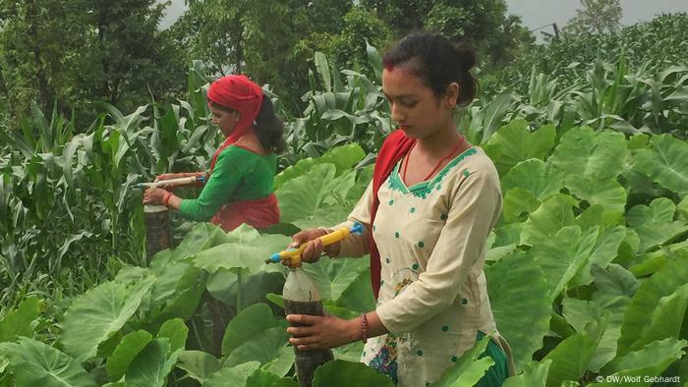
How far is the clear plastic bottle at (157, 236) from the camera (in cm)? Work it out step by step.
Opposite edges: (145, 206), (149, 260)
Actual size ≈ 16.9 cm
Size in pixels = √((149 - 145)² + (260 - 206)²) = 54 px
Focal length ≈ 890 px
Distance from the camera = focal length · actual size / size in pixels = 890 · 16.9 / 54 = 278.5 cm
